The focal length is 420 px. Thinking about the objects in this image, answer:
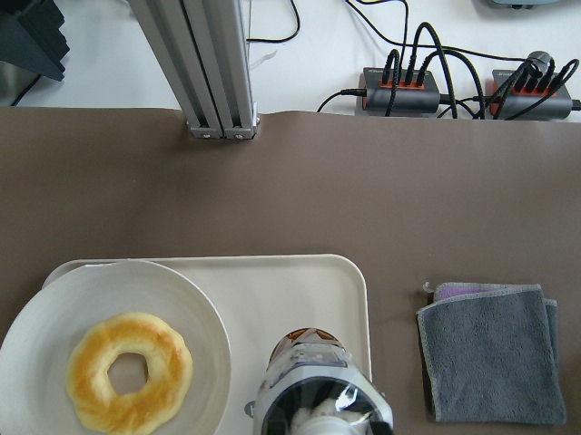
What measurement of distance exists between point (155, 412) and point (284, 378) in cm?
22.2

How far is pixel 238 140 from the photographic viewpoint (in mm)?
437

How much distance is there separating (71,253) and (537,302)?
45.7 centimetres

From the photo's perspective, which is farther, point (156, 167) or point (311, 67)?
point (311, 67)

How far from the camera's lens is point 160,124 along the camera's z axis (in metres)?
0.437

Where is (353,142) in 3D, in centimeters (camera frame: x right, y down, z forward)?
(6.5, -7.7, 44.0)

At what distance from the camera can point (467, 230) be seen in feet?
1.400

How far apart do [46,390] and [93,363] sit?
6.2 centimetres

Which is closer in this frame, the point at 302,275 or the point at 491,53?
the point at 302,275

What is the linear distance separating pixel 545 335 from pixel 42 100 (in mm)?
644

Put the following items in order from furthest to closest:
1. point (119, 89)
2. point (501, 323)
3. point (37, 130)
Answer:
point (119, 89), point (37, 130), point (501, 323)

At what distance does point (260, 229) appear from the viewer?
1.377 feet

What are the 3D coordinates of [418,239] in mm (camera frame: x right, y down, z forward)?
(128, 24, 423)

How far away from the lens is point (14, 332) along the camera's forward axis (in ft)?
1.183

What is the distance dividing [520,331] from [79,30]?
0.647 metres

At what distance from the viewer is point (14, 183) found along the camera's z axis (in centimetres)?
42.2

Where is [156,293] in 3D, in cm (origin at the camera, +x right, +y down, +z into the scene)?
(-12.6, 7.2, 39.2)

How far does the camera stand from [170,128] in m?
0.437

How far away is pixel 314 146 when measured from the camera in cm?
43.8

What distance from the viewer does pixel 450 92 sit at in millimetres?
448

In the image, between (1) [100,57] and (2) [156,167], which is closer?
(2) [156,167]

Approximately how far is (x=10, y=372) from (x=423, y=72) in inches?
21.57

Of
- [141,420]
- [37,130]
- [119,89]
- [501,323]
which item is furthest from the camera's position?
[119,89]
